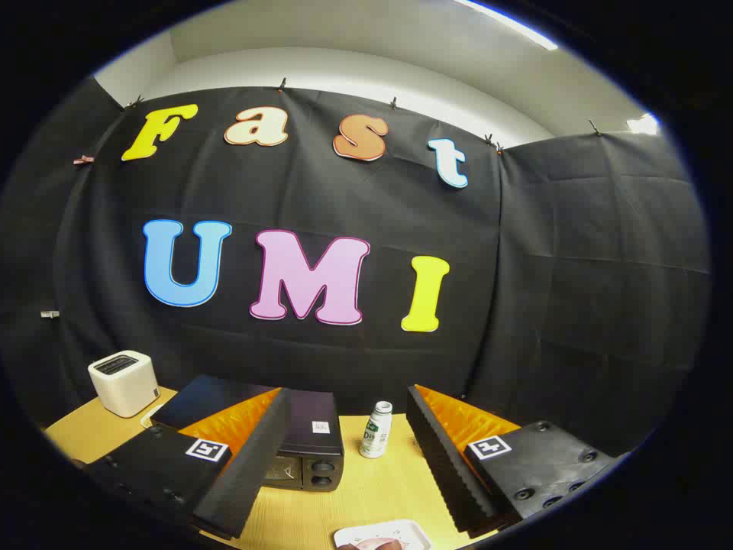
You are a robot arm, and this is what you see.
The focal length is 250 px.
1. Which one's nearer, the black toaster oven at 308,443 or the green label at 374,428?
Looks like the black toaster oven.
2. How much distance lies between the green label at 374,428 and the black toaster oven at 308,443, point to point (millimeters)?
Straight line: 206 millimetres.
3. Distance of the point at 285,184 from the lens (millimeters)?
Its depth is about 730 millimetres.
